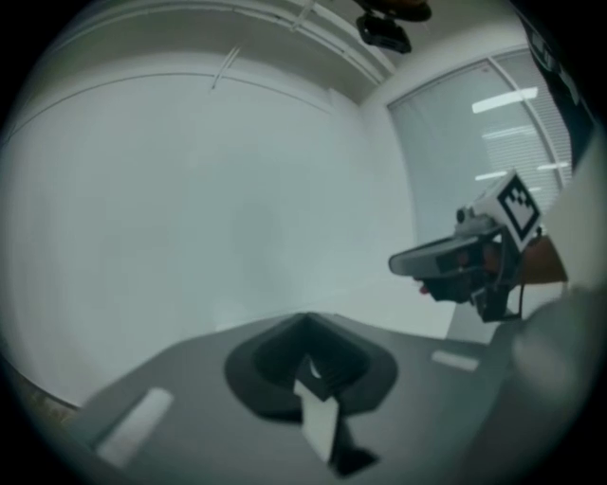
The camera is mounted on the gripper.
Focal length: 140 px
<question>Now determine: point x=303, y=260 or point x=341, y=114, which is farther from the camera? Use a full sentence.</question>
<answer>Comparing point x=303, y=260 with point x=341, y=114, the object at greater depth is point x=341, y=114.</answer>
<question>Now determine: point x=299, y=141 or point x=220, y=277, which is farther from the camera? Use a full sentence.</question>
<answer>Comparing point x=299, y=141 with point x=220, y=277, the object at greater depth is point x=299, y=141.</answer>
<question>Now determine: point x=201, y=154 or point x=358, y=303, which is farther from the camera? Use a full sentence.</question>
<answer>Comparing point x=201, y=154 with point x=358, y=303, the object at greater depth is point x=358, y=303.</answer>
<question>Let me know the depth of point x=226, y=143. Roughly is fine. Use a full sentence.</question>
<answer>From where the picture was taken, point x=226, y=143 is about 54 centimeters away.</answer>
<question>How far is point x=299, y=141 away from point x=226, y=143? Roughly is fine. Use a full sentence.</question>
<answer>In the real scene, point x=299, y=141 and point x=226, y=143 are separated by 41 centimeters, point to point.</answer>
